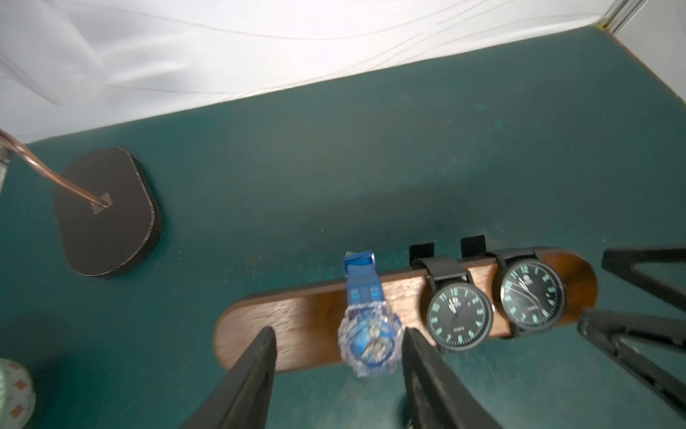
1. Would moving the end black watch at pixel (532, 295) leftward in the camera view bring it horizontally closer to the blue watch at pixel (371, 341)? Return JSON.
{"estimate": "yes"}
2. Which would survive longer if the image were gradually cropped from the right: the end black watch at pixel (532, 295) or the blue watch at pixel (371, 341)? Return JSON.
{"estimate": "the blue watch"}
